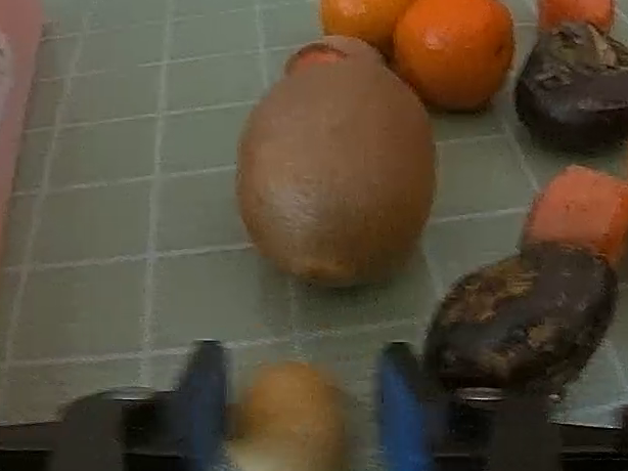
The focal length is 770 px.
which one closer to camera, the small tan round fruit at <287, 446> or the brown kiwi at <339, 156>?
the small tan round fruit

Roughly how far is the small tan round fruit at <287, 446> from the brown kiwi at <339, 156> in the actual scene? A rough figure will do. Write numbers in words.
seven centimetres

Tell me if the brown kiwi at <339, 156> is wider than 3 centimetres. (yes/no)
yes

